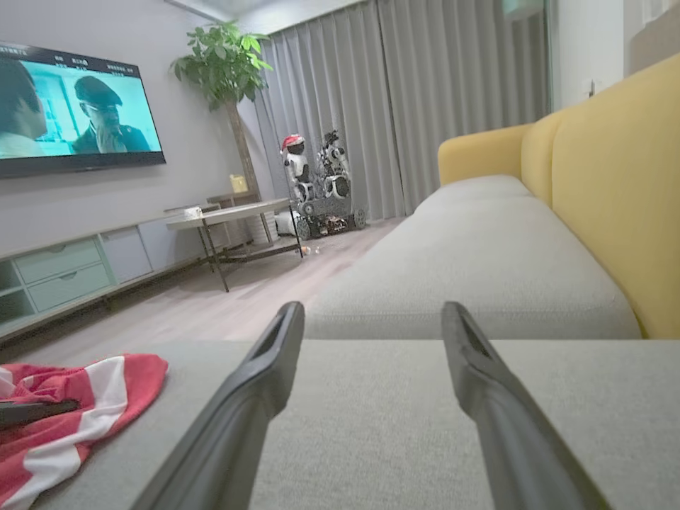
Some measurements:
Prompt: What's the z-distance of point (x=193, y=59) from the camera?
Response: 315.6 centimeters.

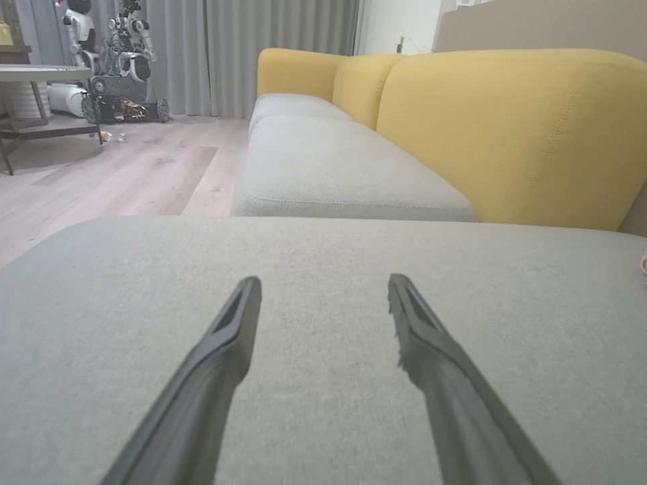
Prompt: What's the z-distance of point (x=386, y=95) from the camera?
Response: 155.2 centimeters.

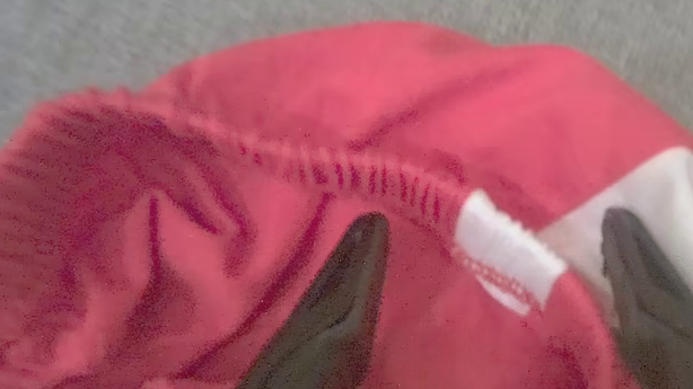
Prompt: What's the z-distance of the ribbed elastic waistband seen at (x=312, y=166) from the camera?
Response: 10.7 centimeters.

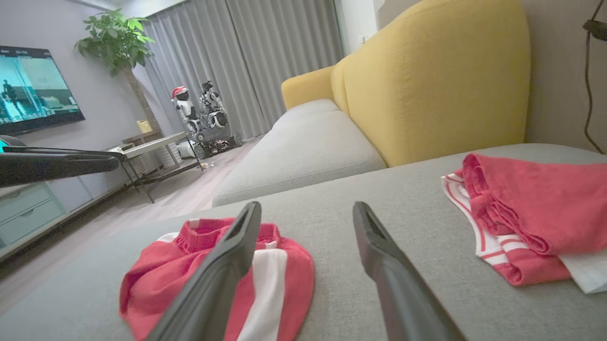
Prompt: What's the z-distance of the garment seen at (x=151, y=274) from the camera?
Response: 22.7 centimeters.

